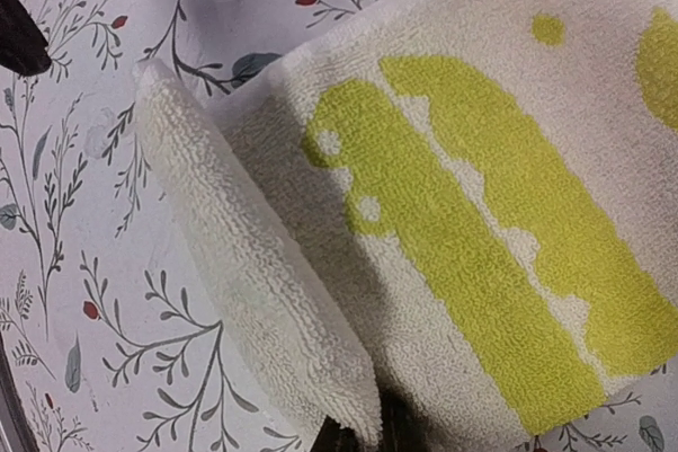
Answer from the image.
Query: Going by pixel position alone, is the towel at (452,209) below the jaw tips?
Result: no
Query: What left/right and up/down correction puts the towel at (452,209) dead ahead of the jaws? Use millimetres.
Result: 21 to the right, then 50 up
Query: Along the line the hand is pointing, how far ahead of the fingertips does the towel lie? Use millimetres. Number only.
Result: 23
